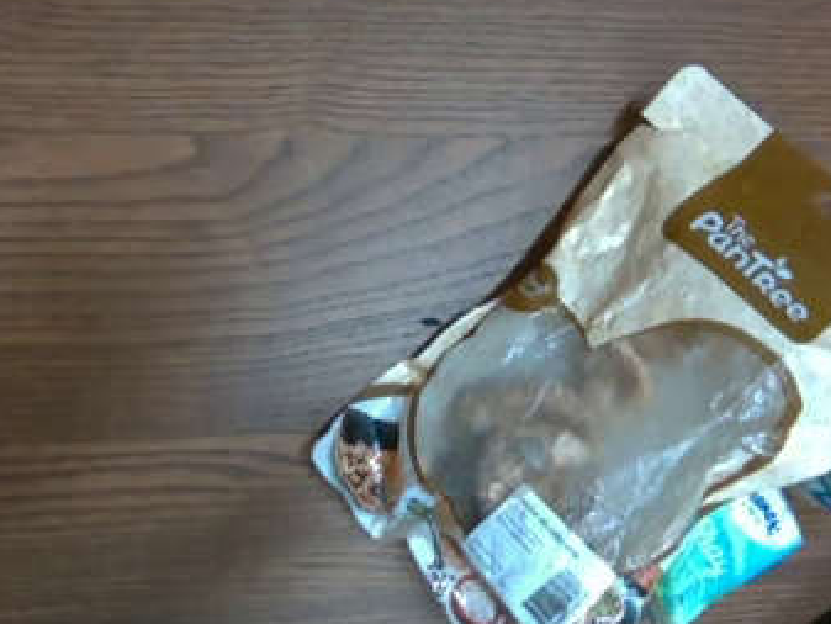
Would a 7 centimeters gap between the fingers be wide enough for the white label sticker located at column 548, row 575? (yes/no) Answer: yes
what sideways direction should the white label sticker move in to be centred in the image horizontally? Answer: left
